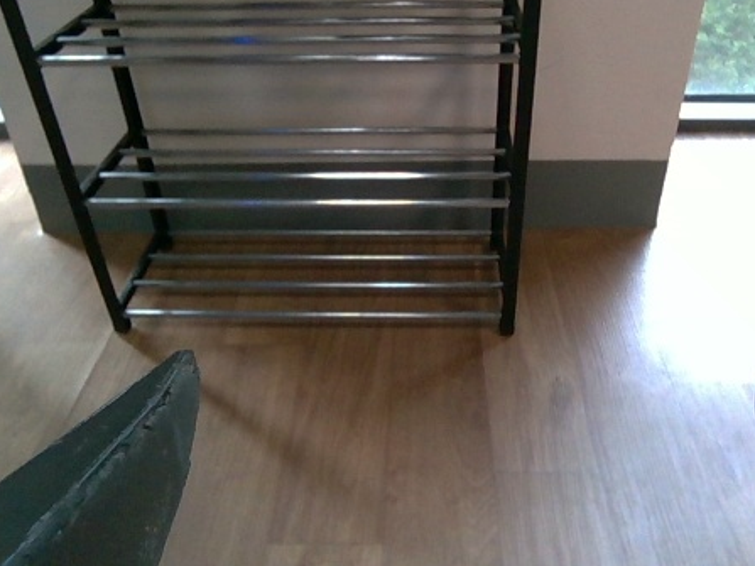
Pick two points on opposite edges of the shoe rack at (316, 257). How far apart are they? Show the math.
Physical span ≈ 50.1 cm
Edge pixels: (24, 72), (536, 72)
Apparent span = 536 − 24 = 512 px
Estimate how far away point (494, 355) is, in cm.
80.6
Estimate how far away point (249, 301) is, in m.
0.880
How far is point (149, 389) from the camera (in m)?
0.086
